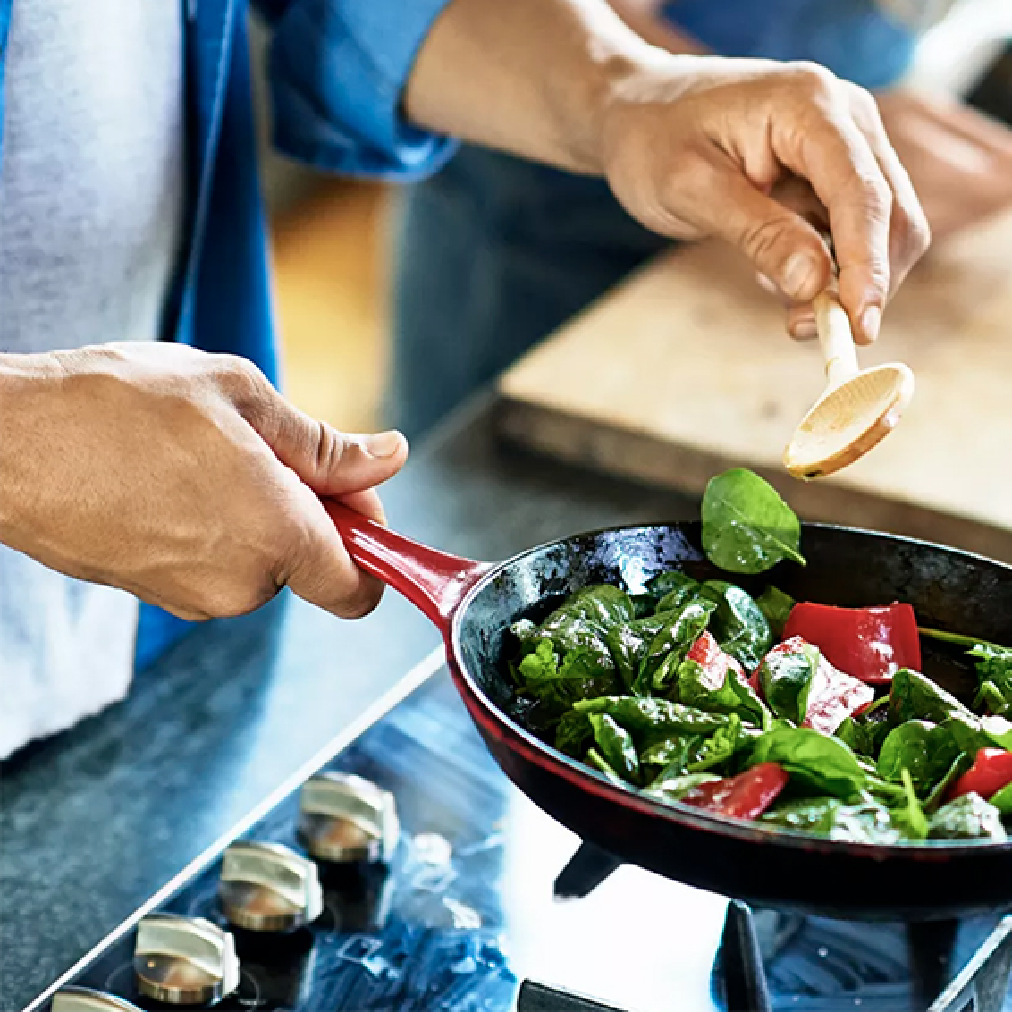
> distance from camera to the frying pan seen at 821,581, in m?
~1.165 metres
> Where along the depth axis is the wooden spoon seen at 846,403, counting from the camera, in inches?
~44.1 inches
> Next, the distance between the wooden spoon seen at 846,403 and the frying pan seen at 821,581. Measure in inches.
~3.2 inches
